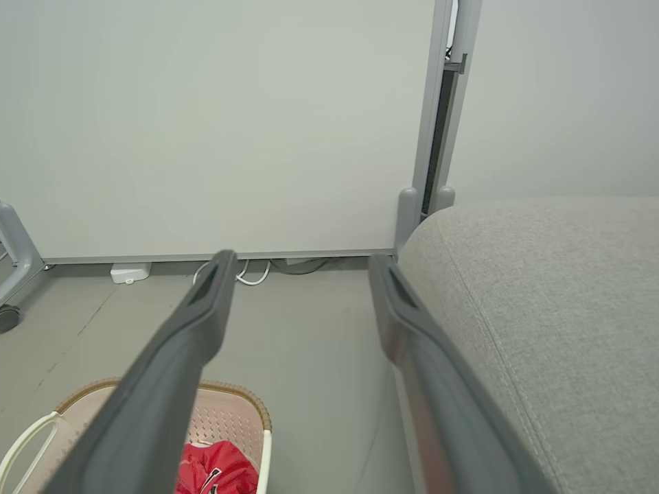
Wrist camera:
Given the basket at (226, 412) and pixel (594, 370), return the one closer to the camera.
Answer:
Pixel (594, 370)
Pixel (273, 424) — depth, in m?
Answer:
0.551 m
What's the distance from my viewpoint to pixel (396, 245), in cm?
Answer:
82.6 cm
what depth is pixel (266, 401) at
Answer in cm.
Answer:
58.6 cm
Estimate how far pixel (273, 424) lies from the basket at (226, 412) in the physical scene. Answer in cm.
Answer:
13.1 cm
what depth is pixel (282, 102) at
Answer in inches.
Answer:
24.8 in
